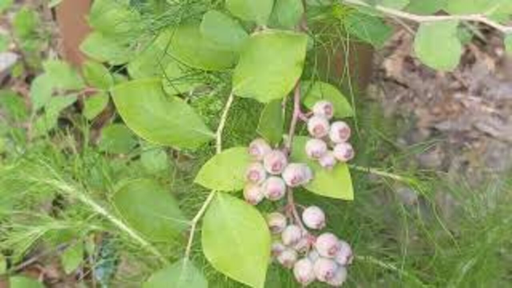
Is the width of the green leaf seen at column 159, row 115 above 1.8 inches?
No.
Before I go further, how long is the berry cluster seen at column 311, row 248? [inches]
About 1.8 inches.
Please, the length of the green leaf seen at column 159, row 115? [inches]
About 2.0 inches.
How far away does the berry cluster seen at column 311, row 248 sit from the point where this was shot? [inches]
About 28.7 inches.
